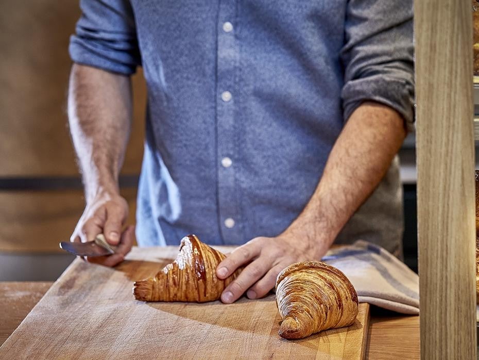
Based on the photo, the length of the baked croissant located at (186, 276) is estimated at 0.13 meters.
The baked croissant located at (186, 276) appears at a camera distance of 1.34 meters.
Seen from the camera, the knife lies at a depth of 1.49 meters.
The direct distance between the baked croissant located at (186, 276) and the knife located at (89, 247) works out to 0.21 meters.
